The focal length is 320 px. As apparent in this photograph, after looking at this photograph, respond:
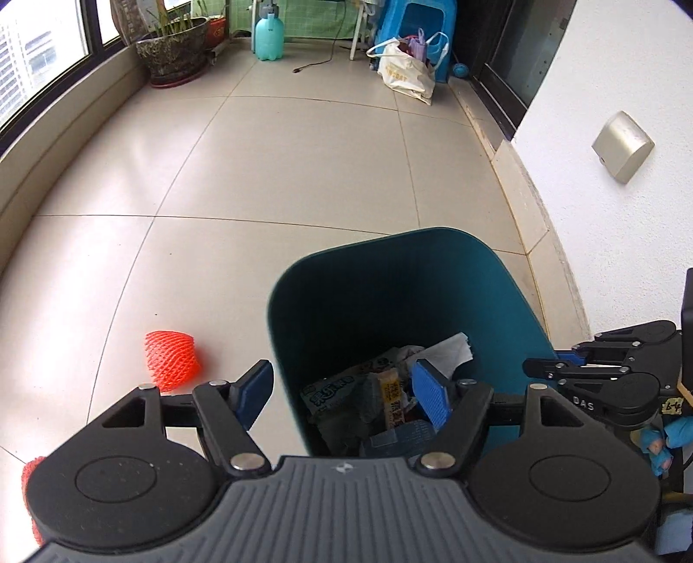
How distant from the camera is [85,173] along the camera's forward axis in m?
0.685

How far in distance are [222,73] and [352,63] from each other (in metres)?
0.568

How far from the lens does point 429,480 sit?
53 mm

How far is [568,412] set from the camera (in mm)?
72

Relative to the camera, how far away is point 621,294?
16.01 inches

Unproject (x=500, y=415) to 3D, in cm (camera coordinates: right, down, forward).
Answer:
(4.9, 4.1, 8.8)

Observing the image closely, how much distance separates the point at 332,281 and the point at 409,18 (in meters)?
1.322

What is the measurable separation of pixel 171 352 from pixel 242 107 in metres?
0.824

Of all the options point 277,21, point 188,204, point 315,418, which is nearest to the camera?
point 315,418

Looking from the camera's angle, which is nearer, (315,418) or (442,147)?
(315,418)

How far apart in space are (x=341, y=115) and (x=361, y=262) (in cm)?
80.6

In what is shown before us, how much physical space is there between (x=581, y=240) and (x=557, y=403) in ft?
2.040

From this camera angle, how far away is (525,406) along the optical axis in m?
0.080

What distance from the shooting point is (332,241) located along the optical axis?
25.49 inches

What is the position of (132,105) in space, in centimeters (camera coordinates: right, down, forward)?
(-80.0, -68.5, 89.1)

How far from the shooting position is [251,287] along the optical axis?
571 mm

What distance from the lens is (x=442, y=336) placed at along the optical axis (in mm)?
398

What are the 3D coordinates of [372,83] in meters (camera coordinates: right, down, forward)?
(0.111, -0.796, 1.089)

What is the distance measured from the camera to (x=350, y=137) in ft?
2.799

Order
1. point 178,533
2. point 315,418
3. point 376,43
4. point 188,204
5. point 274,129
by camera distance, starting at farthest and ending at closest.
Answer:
point 376,43 > point 274,129 > point 188,204 > point 315,418 > point 178,533

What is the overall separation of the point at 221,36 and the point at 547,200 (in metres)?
1.508

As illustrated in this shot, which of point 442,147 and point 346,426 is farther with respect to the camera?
point 442,147

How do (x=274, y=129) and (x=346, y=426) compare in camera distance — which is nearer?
(x=346, y=426)
